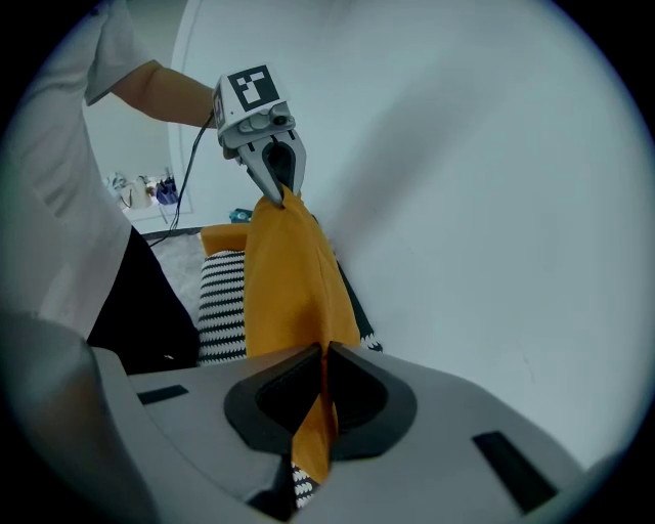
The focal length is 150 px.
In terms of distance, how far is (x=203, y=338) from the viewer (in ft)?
1.77

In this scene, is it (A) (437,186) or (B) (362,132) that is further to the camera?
(B) (362,132)

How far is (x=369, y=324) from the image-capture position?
1.792ft

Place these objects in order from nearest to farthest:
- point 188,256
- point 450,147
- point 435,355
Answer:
point 450,147 → point 435,355 → point 188,256

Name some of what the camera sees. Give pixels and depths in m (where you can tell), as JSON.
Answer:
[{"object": "stripy black-and-white sofa", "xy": [220, 308], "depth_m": 0.646}, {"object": "plain white wall", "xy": [491, 185]}, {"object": "orange cushion", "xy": [292, 281]}]

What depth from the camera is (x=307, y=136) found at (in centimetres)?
89.4

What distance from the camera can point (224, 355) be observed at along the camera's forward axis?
523mm

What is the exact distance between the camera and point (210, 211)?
125.4 centimetres

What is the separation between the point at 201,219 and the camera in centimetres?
125.9

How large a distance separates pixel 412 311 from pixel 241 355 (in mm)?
669

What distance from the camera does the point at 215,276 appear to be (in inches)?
29.40

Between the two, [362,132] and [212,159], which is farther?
[212,159]

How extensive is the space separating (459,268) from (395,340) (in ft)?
1.01

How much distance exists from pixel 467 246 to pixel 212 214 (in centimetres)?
181.2

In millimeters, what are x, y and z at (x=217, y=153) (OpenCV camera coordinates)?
(-901, -928, 948)

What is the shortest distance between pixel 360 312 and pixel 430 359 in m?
0.29

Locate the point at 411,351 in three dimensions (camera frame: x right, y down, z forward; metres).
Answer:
(0.259, 0.262, 0.400)

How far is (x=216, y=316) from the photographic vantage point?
61.6 cm
